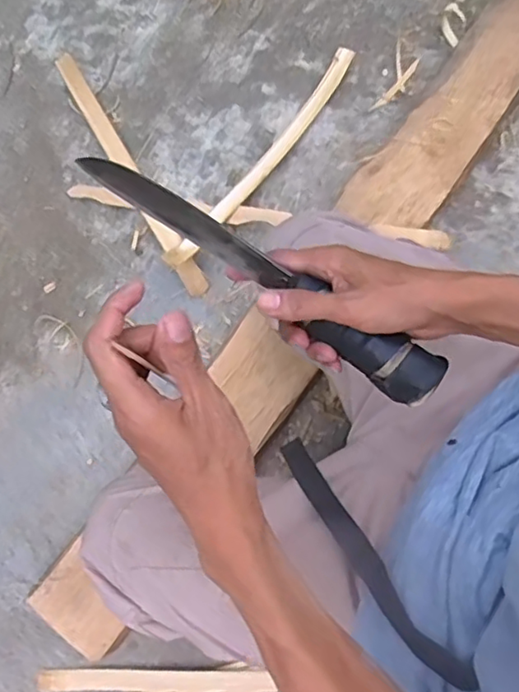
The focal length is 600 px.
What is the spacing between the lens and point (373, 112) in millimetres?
889

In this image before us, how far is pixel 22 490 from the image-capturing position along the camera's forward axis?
79.4cm

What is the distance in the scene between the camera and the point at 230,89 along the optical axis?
0.912 m

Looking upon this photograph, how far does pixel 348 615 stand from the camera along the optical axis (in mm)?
492

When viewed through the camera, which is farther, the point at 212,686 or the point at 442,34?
the point at 442,34

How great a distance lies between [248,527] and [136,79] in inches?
31.01

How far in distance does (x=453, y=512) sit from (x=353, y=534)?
0.097 metres

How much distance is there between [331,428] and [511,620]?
18.03 inches

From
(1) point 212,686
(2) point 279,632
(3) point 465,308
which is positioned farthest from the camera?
(1) point 212,686

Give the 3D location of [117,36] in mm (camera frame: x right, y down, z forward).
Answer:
(-216, -473, 937)

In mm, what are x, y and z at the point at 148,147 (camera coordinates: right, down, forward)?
(-162, -292, 899)

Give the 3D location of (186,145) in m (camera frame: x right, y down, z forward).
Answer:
(-0.107, -0.297, 0.900)

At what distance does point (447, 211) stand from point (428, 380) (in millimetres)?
511

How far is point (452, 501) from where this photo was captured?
0.448 m

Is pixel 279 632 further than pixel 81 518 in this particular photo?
No

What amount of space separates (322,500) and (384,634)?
0.119 meters

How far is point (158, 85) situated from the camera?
92.0 centimetres

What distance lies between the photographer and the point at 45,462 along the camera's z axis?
0.794 metres

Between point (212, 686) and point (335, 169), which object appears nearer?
point (212, 686)

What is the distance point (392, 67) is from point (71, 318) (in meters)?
0.600

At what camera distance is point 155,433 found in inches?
13.06

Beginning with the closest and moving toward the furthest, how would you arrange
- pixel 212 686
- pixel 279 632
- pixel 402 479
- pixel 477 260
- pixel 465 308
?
1. pixel 279 632
2. pixel 465 308
3. pixel 402 479
4. pixel 212 686
5. pixel 477 260

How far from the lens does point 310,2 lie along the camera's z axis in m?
0.930
